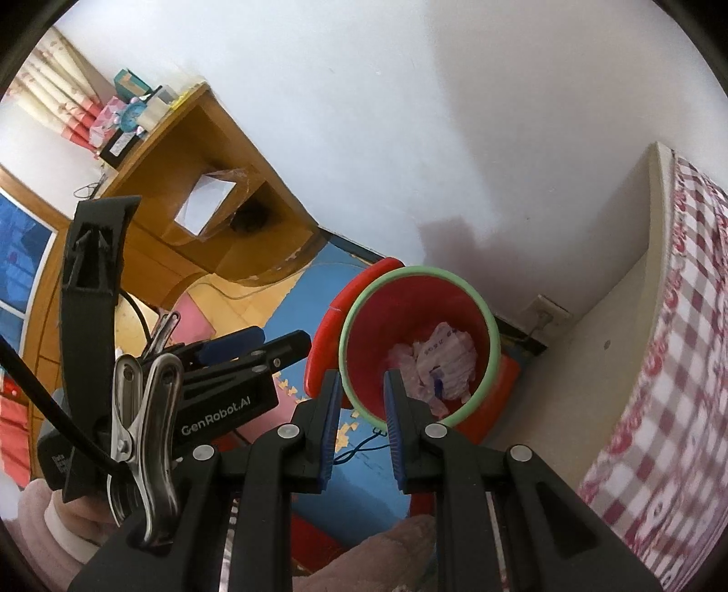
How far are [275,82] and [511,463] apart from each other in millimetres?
551

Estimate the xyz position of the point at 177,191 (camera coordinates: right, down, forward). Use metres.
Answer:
(-0.719, -0.436, 0.828)

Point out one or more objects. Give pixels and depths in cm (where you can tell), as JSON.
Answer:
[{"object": "checked cover", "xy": [659, 364]}, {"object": "wall socket", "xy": [551, 312], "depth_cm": 48.0}, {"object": "wooden desk", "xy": [204, 205], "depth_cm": 80.1}]

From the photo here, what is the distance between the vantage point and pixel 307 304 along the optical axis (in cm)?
106.7

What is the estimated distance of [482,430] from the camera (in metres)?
0.51

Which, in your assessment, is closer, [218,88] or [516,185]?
[516,185]

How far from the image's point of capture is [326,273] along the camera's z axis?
3.569 feet

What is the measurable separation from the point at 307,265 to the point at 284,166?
493 millimetres

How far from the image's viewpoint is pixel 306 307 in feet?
3.49

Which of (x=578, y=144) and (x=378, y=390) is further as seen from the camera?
(x=378, y=390)

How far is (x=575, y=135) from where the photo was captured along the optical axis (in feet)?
0.56

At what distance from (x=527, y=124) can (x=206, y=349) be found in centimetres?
34.7

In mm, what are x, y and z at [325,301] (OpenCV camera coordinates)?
(-150, -17, 1041)

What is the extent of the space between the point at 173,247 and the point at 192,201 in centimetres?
23.6

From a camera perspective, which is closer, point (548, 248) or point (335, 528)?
point (548, 248)

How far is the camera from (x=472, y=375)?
0.50 metres

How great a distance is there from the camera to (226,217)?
0.74 m

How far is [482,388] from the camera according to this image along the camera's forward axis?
12.59 inches
